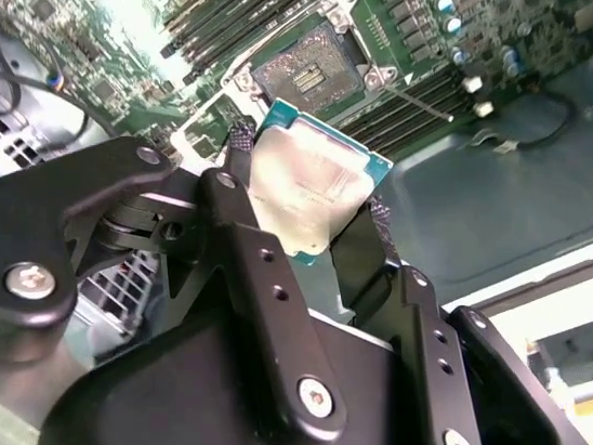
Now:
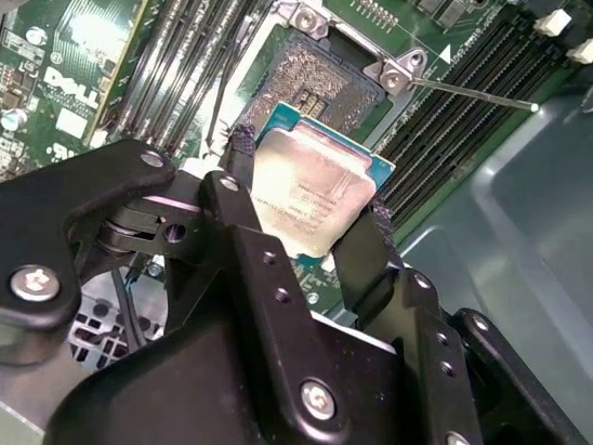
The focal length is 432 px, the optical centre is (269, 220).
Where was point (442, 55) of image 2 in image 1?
[405, 77]
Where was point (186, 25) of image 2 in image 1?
out of view
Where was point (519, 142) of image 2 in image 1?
[429, 153]
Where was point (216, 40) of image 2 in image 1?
[273, 3]
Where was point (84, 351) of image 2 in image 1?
hidden
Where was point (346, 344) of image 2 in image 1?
on the gripper
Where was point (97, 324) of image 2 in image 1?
hidden
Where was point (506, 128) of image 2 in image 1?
[425, 141]
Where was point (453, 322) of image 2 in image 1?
on the gripper
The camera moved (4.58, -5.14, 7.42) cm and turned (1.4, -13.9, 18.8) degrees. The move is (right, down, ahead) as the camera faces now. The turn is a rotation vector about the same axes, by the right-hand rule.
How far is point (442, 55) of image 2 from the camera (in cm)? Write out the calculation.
In image 1: (405, 77)
Lens distortion: small
Without the rotation = (405, 77) rotated by (-1.4, 13.9, -18.8) degrees = (468, 18)
Disparity in y = 18 - 55 = -37 px
Pixels from centre = 18 - 220 = -202 px
Depth = (focal length * move down - pixels from centre * move ahead) / disparity = (432 * (-5.14) - (-202) * 7.42) / (-37) = (-2220.48 - (-1498.84)) / (-37) = -721.64 / (-37) = 19.5 cm
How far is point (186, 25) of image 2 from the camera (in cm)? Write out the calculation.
In image 1: out of view, so can't triangulate
Depth by eye ~ 18.3 cm
